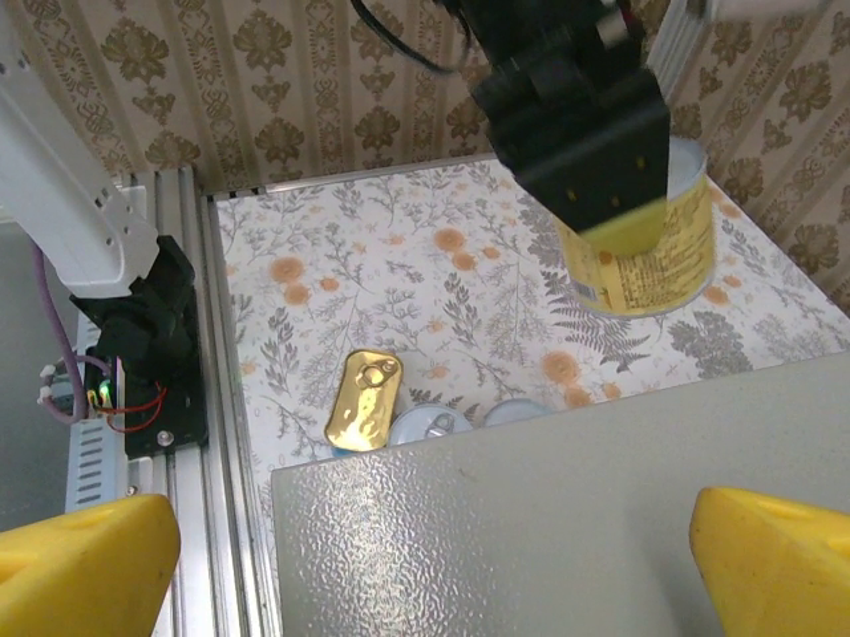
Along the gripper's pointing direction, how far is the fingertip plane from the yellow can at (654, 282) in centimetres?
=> ~15.5 cm.
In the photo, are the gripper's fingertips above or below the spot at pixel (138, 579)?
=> Above.
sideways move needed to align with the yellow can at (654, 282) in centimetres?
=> Right 10.5 cm.
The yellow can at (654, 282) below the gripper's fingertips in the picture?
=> No.
